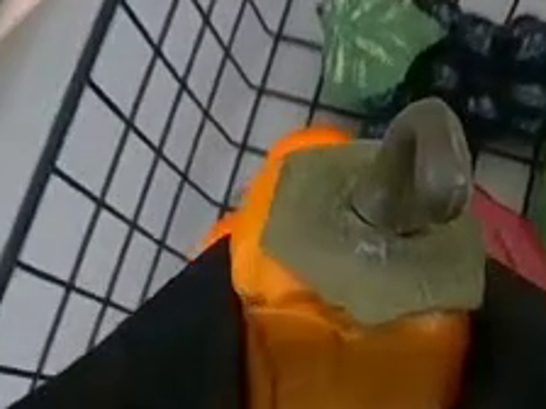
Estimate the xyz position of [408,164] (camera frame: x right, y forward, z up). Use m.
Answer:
(0.014, 0.084, 0.004)

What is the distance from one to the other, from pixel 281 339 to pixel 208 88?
0.991 feet

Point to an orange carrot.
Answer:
[332,351]

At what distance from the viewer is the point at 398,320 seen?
0.277 feet

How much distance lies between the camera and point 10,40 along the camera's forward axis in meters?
0.382

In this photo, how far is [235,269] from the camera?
0.091 m

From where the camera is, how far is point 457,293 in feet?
0.283

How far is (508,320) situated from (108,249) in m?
0.293

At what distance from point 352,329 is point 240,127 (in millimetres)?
293

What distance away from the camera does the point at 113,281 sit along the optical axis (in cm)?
34.6

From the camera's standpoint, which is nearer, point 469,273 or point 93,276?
point 469,273

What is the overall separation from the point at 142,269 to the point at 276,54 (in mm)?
120

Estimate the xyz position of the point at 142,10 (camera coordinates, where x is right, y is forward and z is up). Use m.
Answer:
(-0.065, 0.388, 0.097)

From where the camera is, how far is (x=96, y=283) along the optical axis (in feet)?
1.156

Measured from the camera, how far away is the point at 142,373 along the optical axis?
69 millimetres

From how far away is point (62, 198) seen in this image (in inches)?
14.32

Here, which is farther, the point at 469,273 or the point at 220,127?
the point at 220,127
